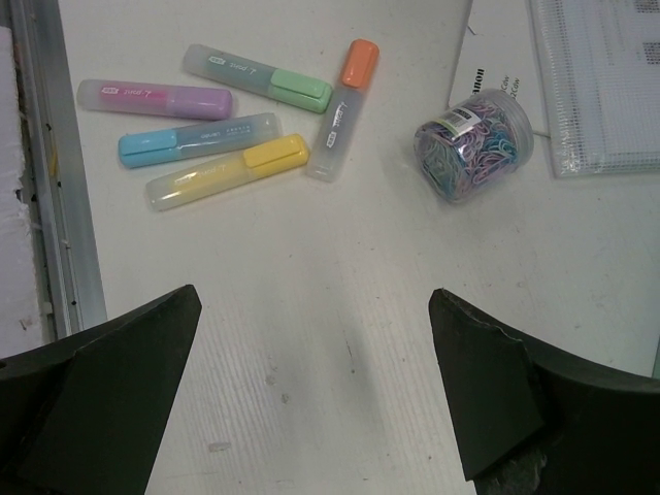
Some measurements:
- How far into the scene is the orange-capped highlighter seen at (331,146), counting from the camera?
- Roughly 293 millimetres
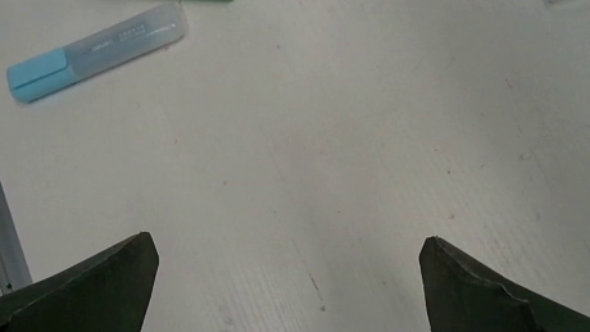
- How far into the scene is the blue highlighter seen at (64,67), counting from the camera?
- Roughly 307 millimetres
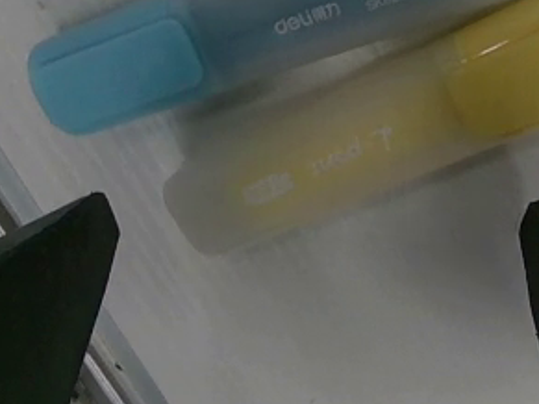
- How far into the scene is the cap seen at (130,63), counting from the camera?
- Roughly 148 millimetres
